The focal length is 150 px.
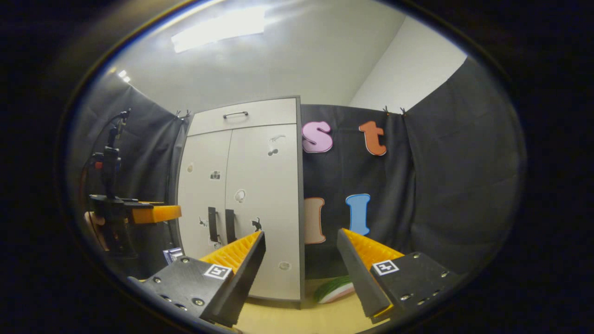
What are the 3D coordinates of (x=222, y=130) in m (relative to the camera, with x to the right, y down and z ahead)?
(-0.306, -0.189, 0.537)

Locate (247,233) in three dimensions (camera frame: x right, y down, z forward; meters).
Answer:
(-0.167, 0.235, 0.434)

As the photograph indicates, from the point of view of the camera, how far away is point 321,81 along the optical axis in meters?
1.955

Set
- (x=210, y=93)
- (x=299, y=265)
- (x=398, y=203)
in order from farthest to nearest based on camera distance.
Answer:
1. (x=210, y=93)
2. (x=398, y=203)
3. (x=299, y=265)

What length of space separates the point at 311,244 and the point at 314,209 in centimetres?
23.9

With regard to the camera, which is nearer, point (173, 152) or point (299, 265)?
point (299, 265)

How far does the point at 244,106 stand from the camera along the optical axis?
56.8 cm

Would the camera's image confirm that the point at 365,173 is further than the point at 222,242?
Yes

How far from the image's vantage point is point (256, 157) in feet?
1.649

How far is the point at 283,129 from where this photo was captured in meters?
0.527

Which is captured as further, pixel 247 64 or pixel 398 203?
pixel 247 64

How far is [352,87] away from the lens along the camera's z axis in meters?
2.068

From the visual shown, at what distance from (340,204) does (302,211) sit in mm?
431

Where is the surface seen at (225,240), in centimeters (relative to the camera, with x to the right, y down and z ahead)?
(-25.3, 28.1, 42.6)

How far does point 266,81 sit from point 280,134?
6.562 feet

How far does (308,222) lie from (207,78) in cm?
249.5

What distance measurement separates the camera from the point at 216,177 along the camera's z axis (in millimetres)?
486

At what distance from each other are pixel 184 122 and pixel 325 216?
4.311 feet

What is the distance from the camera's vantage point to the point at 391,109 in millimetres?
1154

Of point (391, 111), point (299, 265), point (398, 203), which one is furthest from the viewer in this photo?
point (391, 111)

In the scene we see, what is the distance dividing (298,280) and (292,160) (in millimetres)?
487

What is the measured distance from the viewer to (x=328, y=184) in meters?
0.830

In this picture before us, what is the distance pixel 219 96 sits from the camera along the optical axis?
1.986 meters
